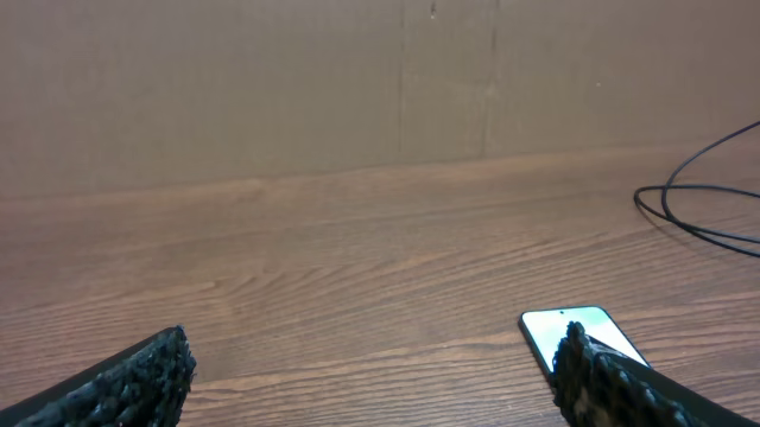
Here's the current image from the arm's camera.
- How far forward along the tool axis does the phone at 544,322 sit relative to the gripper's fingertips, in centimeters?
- about 17.7 cm
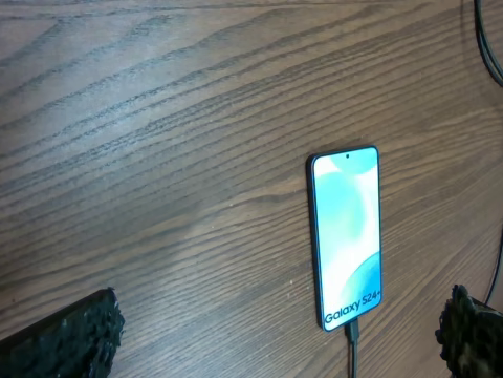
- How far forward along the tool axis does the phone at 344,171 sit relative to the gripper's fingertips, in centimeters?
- about 19.0 cm
